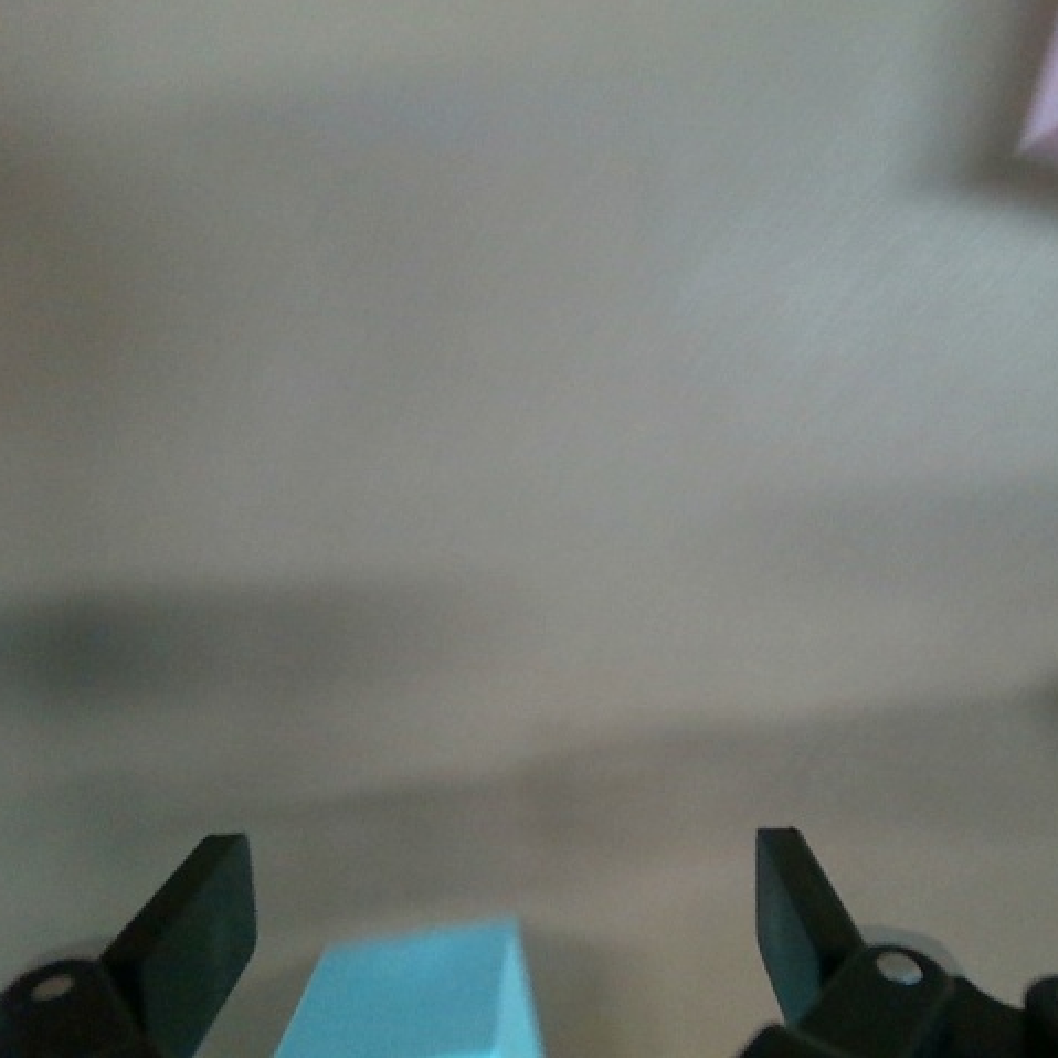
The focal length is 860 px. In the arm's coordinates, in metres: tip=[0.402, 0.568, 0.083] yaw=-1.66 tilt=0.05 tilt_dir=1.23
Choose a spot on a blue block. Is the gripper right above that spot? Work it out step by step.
Blue block: pixel (416, 997)
Spot straight below the gripper: (537, 702)
Error right in the image ~ -0.032 m
Error up in the image ~ -0.070 m
Image right, in the arm's axes = (cos(yaw), sin(yaw)) = (cos(-1.66), sin(-1.66)) = (-0.089, -0.996)
Image up, in the arm's axes = (-sin(yaw), cos(yaw)) = (0.996, -0.089)
Move = error right * image right + error up * image up = -0.032 * (-0.089, -0.996) + (-0.070) * (0.996, -0.089) = (-0.067, 0.038) m
Target = tip + move = (0.402, 0.568) + (-0.067, 0.038) = (0.335, 0.606) m
Length of the move = sqrt((-0.067)**2 + 0.038**2) = 0.077 m
Lined up (within 0.02 m)? 0.077 >= 0.02, so no
